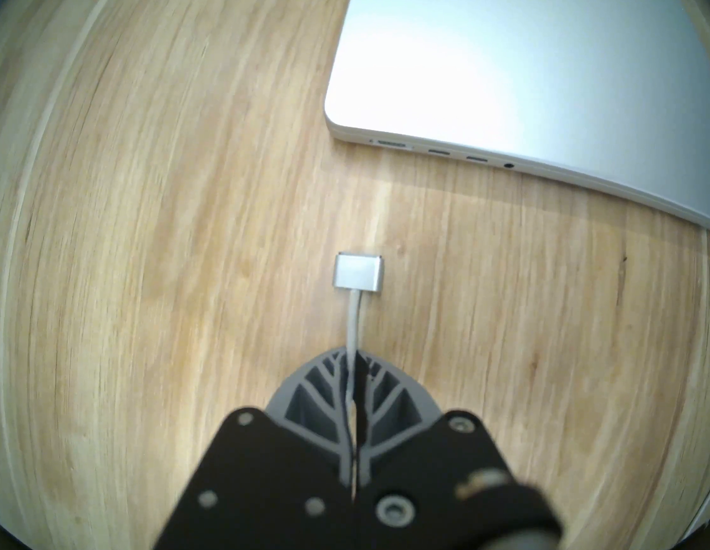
What is the distance between the camera and the port at x=390, y=143? Roughly is fine.
~116 millimetres

please estimate depth for the closed silver MacBook at x=543, y=76
Roughly is fine.
~109 millimetres

How far is the spot at pixel x=478, y=20 away from the spot at pixel x=321, y=188? Roughly is fine.
~98 millimetres

Find the depth of the spot at pixel x=478, y=20. Roughly is fine.
~112 millimetres

